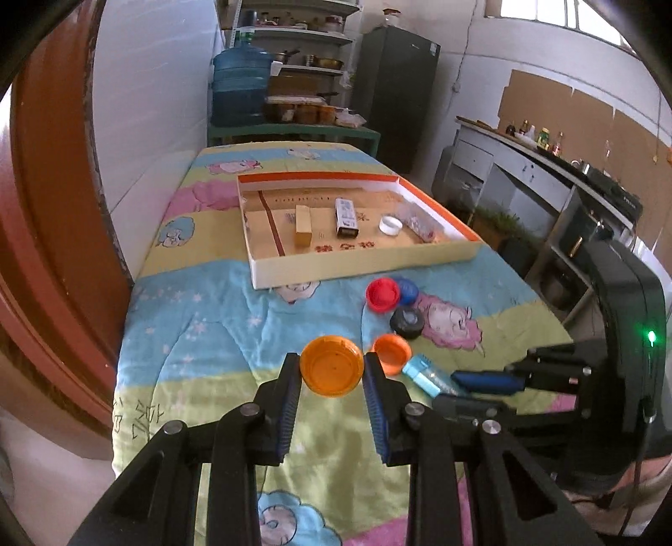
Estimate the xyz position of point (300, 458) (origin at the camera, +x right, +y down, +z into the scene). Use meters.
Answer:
(-0.020, 0.099, 0.131)

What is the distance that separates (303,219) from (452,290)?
0.614ft

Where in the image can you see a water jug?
(243, 85)

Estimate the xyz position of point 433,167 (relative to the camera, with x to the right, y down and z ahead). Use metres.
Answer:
(0.951, -1.188, 2.106)

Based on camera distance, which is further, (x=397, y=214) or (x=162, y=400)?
(x=397, y=214)

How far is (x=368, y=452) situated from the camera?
14.0cm

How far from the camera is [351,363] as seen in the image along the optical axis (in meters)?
0.117

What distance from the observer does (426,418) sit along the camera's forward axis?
6.8 cm

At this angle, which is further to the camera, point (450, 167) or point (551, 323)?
point (450, 167)

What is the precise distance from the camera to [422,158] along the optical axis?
219.8 centimetres

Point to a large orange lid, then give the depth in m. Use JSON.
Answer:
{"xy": [332, 364], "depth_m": 0.117}

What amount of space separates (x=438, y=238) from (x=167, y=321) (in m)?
0.355

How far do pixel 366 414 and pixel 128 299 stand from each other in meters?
0.237

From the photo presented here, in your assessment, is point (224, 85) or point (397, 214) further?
point (224, 85)

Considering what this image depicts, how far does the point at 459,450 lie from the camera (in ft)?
0.193

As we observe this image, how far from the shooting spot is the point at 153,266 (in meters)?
0.226

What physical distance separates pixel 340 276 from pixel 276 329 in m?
0.089

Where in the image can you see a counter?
(546, 168)

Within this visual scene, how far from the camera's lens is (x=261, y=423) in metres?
0.070

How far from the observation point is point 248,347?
18.2 cm
